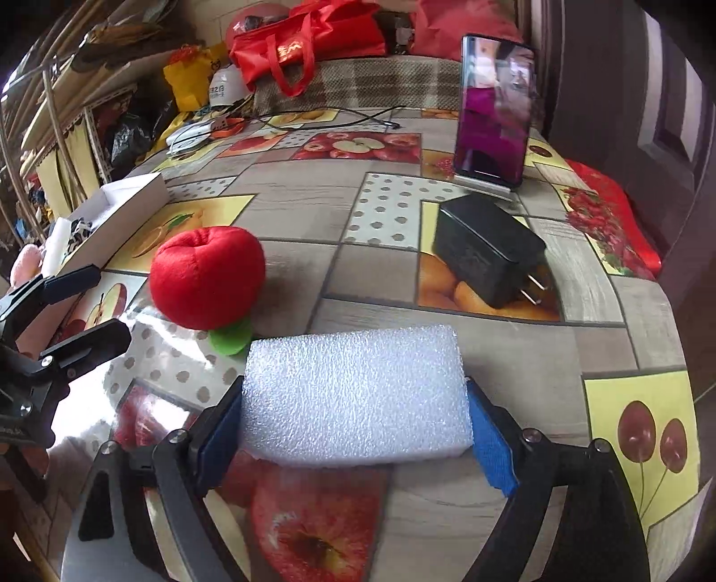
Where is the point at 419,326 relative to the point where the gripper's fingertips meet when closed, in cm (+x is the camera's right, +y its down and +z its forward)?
(3.3, -2.4, 1.6)

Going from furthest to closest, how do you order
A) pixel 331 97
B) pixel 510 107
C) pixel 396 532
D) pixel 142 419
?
pixel 331 97 → pixel 510 107 → pixel 142 419 → pixel 396 532

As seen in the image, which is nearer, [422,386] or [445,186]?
[422,386]

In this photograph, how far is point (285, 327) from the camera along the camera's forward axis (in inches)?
5.84

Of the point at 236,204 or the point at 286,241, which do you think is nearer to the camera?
the point at 286,241

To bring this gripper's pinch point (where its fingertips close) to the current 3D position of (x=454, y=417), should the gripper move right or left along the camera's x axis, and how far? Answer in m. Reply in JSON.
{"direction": "right", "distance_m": 0.035}

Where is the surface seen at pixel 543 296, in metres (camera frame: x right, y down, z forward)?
(0.122, -0.005, 0.149)

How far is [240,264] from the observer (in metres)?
0.128

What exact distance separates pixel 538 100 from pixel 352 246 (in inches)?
23.95

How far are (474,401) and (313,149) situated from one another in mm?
346

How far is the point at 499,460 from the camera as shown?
0.066m

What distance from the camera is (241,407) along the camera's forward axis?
3.82 inches

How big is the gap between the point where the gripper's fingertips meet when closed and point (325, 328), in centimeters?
3.3

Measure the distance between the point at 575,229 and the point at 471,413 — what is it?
215 mm

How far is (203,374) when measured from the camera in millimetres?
132

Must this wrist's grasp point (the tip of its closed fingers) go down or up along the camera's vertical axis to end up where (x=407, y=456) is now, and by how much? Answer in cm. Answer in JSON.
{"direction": "down", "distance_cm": 1.7}

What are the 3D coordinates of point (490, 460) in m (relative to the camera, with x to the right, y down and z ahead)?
(0.044, 0.051, 0.071)

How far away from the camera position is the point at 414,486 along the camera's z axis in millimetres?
93

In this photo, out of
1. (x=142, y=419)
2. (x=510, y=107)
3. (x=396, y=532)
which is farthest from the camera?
(x=510, y=107)

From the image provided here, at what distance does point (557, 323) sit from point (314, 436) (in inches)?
5.85

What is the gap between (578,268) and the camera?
0.515ft

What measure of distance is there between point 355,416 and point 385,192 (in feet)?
0.663

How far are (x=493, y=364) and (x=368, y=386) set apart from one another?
0.232ft

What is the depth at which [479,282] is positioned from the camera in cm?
14.9

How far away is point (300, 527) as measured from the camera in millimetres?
83

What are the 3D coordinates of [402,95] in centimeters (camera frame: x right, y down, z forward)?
(11.2, -48.2, 50.0)

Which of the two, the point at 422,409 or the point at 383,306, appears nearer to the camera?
the point at 422,409
